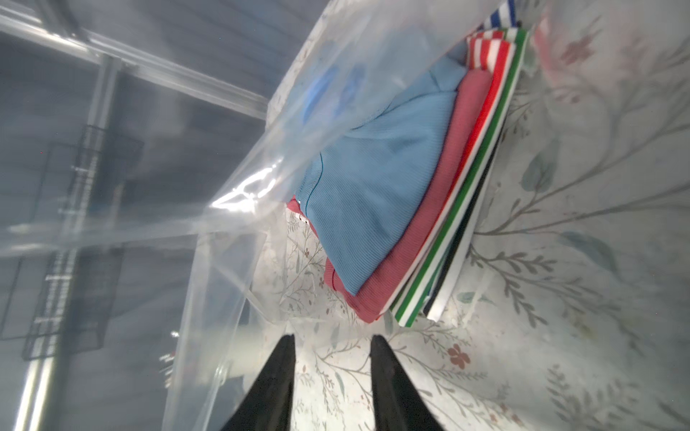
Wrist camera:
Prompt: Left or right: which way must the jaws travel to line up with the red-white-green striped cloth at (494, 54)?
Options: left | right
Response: right

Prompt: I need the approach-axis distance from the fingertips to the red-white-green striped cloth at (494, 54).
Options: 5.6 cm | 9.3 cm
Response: 9.3 cm

